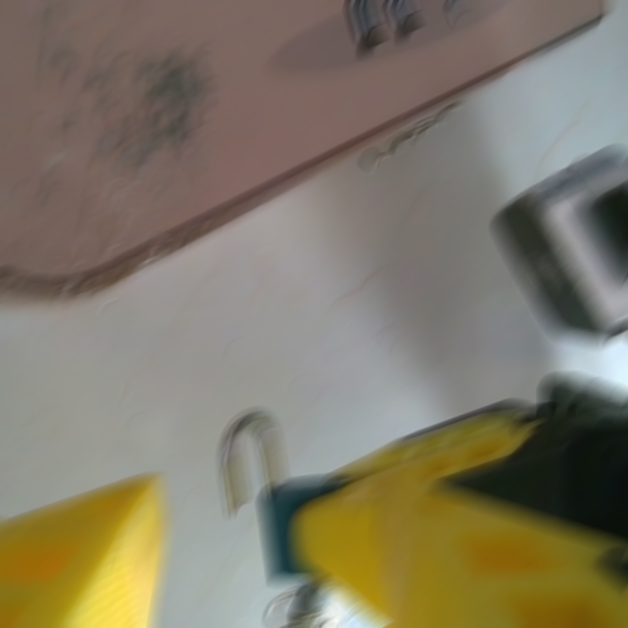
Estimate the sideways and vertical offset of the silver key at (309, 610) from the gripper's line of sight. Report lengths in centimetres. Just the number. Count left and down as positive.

[-1.2, +6.3]

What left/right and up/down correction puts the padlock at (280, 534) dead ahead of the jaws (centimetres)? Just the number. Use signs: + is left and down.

[-0.4, +4.3]

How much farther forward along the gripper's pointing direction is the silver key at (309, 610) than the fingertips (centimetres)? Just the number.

2.2

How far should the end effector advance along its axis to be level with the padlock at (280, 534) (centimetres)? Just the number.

3.1

